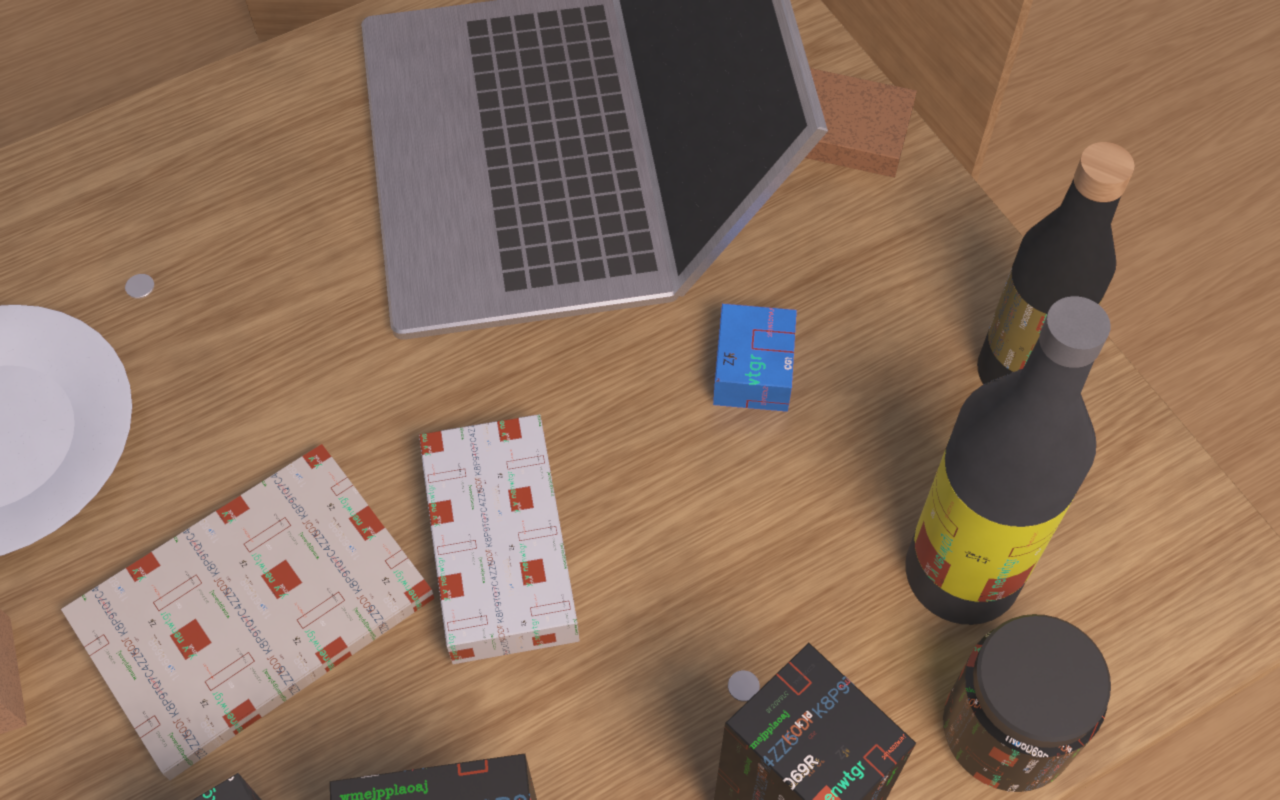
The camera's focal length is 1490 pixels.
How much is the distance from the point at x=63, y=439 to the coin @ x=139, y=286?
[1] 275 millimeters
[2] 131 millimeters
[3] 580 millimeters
[2] 131 millimeters
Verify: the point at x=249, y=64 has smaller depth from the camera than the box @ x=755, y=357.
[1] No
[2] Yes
[1] No
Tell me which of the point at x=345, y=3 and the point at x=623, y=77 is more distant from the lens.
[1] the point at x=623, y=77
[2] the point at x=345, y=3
[2] the point at x=345, y=3
